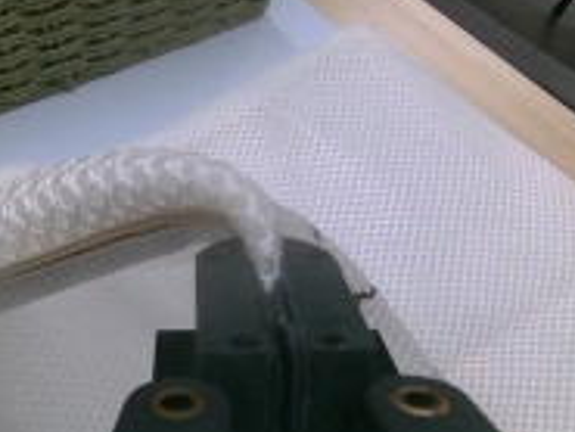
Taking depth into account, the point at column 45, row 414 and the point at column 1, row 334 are 0.038 m apart.
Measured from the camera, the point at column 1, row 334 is 0.244 m away.
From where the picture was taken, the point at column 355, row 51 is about 0.380 m away.
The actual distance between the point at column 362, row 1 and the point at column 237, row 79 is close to 0.146 m.
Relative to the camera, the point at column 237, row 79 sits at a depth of 0.376 m.
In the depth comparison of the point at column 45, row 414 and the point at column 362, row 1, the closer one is the point at column 45, row 414.
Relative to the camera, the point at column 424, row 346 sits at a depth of 0.280 m.
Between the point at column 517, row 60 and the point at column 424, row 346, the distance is 1.452 m.
